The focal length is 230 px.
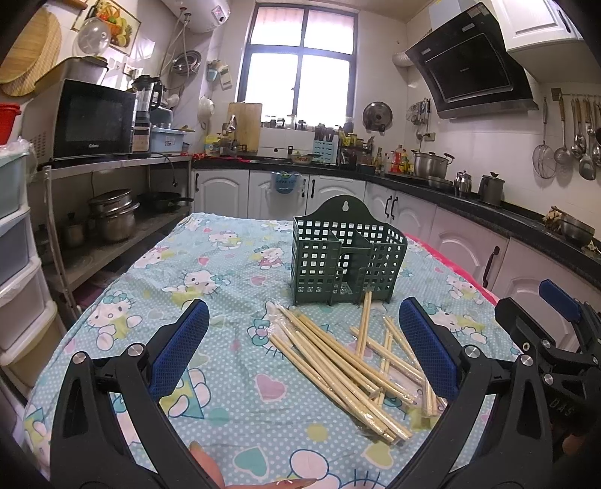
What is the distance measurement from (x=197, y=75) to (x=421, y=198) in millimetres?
1886

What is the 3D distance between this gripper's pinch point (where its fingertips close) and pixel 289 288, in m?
0.27

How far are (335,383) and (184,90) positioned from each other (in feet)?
6.88

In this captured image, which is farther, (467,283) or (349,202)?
(467,283)

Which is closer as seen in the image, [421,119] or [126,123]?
[126,123]

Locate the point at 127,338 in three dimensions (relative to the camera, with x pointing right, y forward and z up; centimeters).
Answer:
(-22.0, 21.6, -12.5)

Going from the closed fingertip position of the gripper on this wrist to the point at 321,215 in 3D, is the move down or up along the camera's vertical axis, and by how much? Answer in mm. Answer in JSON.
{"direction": "up", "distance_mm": 75}

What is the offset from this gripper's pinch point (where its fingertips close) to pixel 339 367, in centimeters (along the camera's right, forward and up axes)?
(4.4, 9.8, -10.7)

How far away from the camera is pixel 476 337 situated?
0.27 m

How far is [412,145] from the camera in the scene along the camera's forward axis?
6.052 ft

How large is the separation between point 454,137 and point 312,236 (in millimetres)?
1581

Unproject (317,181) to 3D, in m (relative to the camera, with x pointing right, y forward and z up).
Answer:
(0.122, 1.557, 0.402)

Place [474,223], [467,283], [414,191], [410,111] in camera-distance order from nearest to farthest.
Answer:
[467,283] < [474,223] < [414,191] < [410,111]

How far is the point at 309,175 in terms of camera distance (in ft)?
5.05

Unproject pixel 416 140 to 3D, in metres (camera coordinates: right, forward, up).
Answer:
(1.054, 1.775, 0.906)

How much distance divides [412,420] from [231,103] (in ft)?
7.45

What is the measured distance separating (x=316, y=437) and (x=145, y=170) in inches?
70.85

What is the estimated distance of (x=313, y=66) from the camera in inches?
72.69

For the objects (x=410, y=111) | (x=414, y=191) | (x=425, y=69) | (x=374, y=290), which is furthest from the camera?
(x=410, y=111)

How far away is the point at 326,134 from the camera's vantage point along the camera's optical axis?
1.97 metres

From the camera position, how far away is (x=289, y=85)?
6.245ft

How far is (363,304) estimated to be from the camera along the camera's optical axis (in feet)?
1.20

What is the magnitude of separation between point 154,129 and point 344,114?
1728 mm

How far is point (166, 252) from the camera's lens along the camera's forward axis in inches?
18.11

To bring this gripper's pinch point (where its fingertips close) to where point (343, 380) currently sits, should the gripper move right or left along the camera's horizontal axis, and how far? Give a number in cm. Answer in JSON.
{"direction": "right", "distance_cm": 4.5}

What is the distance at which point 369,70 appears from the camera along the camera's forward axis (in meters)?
1.78

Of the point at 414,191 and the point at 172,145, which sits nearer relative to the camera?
the point at 414,191
